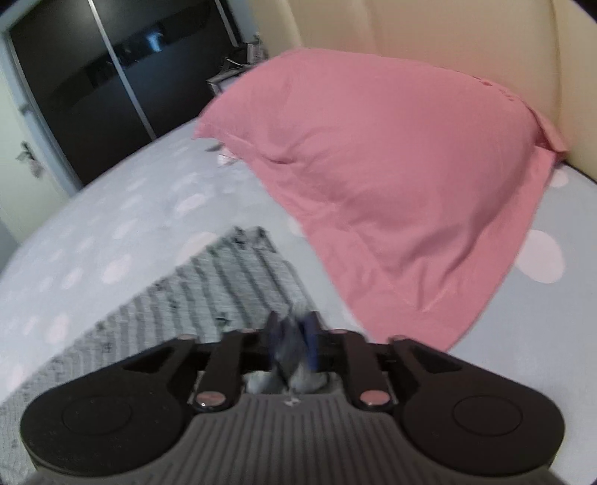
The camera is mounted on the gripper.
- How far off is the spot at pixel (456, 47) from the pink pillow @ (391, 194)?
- 37.3 cm.
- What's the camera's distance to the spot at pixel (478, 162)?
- 24.1 cm.
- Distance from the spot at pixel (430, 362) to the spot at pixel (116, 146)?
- 234.7 cm.
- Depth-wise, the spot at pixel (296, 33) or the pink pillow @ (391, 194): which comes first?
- The pink pillow @ (391, 194).
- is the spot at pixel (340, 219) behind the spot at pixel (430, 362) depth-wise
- Yes.
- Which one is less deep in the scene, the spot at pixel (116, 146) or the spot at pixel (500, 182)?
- The spot at pixel (500, 182).
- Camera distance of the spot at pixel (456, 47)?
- 33.9 cm.
